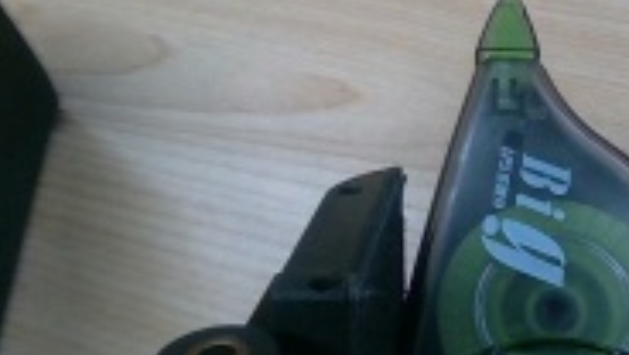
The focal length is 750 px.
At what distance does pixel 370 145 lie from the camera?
0.547 feet

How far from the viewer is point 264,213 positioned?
163mm

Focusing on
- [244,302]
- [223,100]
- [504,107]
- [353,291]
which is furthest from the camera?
[223,100]

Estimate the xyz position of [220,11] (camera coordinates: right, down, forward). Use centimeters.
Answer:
(-2.3, -4.2, 19.9)

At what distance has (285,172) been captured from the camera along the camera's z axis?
0.168 metres

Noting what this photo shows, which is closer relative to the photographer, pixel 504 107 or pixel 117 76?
pixel 504 107

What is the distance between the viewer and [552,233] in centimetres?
8.3

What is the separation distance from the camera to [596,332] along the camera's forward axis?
78 millimetres

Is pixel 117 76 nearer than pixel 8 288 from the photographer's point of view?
No

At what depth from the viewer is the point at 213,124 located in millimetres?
179

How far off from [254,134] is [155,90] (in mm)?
30

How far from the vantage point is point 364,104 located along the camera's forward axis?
173 mm

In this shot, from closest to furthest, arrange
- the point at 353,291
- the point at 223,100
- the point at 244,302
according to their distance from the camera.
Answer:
the point at 353,291 → the point at 244,302 → the point at 223,100

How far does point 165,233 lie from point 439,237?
9.0 centimetres

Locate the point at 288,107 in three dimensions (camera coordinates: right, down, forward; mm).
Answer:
(-5, -16, 177)

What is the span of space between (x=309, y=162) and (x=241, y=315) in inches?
1.46

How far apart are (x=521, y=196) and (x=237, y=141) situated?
99 millimetres

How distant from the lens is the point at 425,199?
6.15 inches

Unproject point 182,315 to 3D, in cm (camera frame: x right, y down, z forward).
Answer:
(-2.5, 2.8, 15.5)

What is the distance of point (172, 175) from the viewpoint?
0.572 ft

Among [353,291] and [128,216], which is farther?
[128,216]

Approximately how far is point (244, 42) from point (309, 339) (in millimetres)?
129
